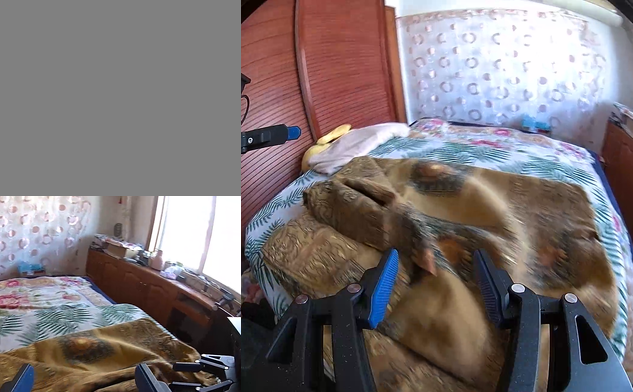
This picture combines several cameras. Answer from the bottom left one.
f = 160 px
What's the distance from my viewpoint to the point at (182, 255)? [centimetres]
Answer: 191 centimeters
camera to the point at (175, 309) distance pls
[centimetres]
Answer: 153 centimeters
Depth of the point at (157, 300) from the viewer? [centimetres]
Answer: 164 centimeters
